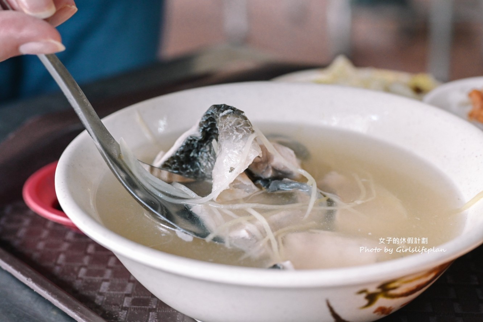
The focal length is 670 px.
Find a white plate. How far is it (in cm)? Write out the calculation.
Pixel: (366, 78)
Edge pixels: (272, 79), (438, 84)
Apparent span = √((438 − 272)² + (84 − 79)²) = 166 px
Actual span ≈ 11.9 cm
Distance from the camera = focal length × actual span / apparent span = 670 × 11.9 / 166 = 48.0 cm
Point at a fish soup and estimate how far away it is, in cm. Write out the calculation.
Pixel: (302, 236)
Edge pixels: (103, 218), (459, 198)
Apparent span = √((459 − 103)² + (218 − 198)²) = 357 px
Actual span ≈ 15.6 cm
Distance from the camera = focal length × actual span / apparent span = 670 × 15.6 / 357 = 29.3 cm
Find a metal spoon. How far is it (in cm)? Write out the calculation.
Pixel: (116, 160)
Edge pixels: (37, 55), (195, 236)
Apparent span = √((195 − 37)² + (236 − 55)²) = 240 px
Actual span ≈ 10.1 cm
Distance from the camera = focal length × actual span / apparent span = 670 × 10.1 / 240 = 28.2 cm
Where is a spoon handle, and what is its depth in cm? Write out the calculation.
Pixel: (81, 107)
Edge pixels: (46, 55), (116, 158)
Apparent span = √((116 − 46)² + (158 − 55)²) = 125 px
Actual span ≈ 5.1 cm
Distance from the camera = focal length × actual span / apparent span = 670 × 5.1 / 125 = 27.3 cm
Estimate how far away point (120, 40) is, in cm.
63.7
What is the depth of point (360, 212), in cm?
29.8
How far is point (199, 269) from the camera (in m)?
0.226
